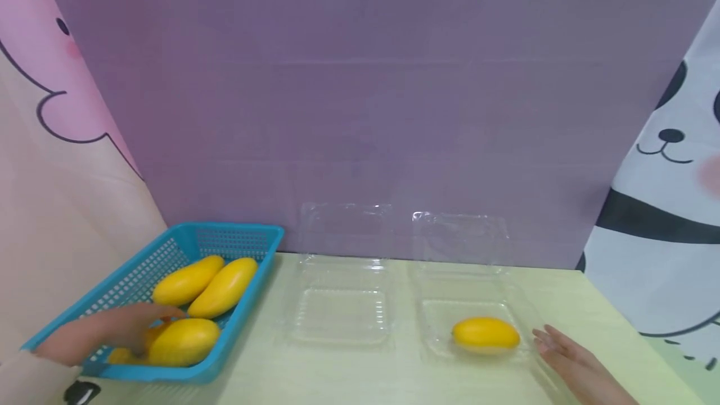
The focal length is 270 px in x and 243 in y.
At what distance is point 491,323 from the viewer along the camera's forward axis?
45.4 cm

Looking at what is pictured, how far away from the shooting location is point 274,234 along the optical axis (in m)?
0.612

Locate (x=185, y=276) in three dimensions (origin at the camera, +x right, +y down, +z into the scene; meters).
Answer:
(-0.338, 0.156, 0.523)

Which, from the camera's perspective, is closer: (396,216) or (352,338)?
(352,338)

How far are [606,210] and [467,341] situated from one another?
0.439 m

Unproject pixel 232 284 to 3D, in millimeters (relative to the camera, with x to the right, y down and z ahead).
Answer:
(-244, 171, 519)

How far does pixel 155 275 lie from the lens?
53.2 cm

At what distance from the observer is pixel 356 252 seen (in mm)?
612

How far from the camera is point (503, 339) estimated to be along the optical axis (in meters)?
0.448

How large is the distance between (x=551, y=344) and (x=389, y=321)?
25.8 cm

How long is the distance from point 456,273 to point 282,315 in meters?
0.372

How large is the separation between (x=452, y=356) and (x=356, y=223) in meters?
0.330

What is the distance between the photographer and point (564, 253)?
614 mm

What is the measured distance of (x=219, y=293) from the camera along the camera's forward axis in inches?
19.79

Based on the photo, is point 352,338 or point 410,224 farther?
point 410,224

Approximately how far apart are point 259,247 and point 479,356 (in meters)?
0.499

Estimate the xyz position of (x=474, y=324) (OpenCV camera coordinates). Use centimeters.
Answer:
(19.5, 22.5, 45.2)

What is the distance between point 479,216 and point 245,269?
0.520 m

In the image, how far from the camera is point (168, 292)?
49.3 centimetres

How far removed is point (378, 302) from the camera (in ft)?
1.804
